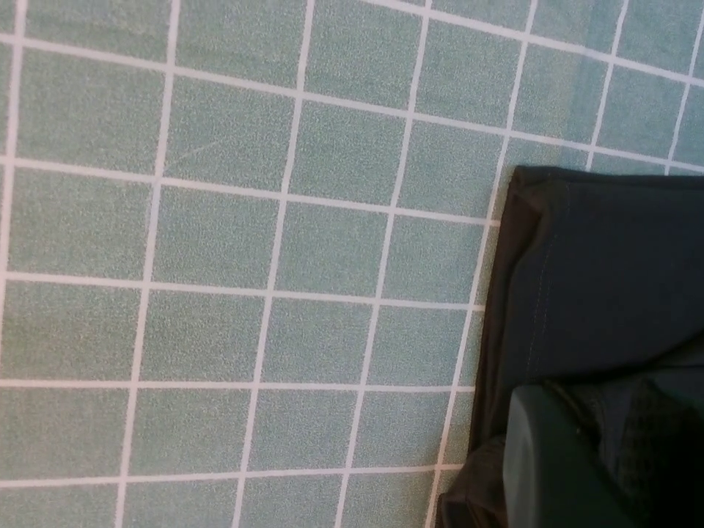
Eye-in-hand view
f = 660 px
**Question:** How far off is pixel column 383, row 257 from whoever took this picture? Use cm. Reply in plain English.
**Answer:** Somewhere near 27.9 centimetres.

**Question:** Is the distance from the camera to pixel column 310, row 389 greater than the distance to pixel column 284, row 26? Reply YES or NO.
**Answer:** YES

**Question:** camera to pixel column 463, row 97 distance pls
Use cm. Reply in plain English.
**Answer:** Somewhere near 27.6 centimetres.

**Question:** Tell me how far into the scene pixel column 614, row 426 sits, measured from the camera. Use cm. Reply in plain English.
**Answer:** It's 33.3 centimetres away.

